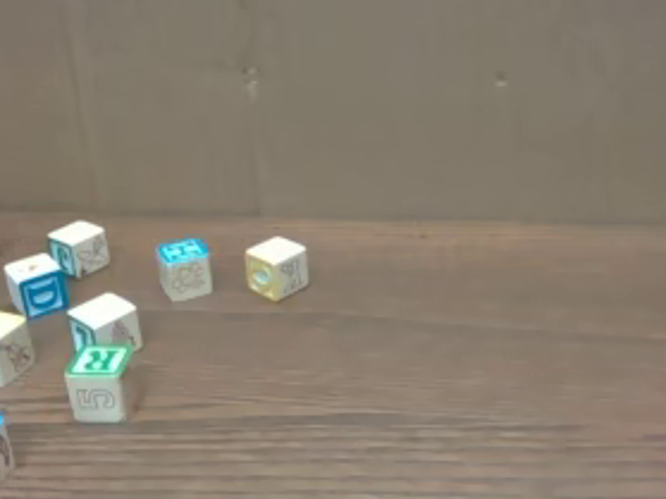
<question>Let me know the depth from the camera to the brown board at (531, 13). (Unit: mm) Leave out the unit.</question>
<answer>554</answer>
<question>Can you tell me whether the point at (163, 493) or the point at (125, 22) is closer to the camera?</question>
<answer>point at (163, 493)</answer>
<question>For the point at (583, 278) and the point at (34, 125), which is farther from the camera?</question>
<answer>point at (34, 125)</answer>
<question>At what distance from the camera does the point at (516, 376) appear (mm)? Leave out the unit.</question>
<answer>436</answer>
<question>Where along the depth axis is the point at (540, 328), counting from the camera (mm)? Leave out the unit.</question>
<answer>482</answer>
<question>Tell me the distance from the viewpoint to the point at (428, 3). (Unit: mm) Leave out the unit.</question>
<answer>561</answer>
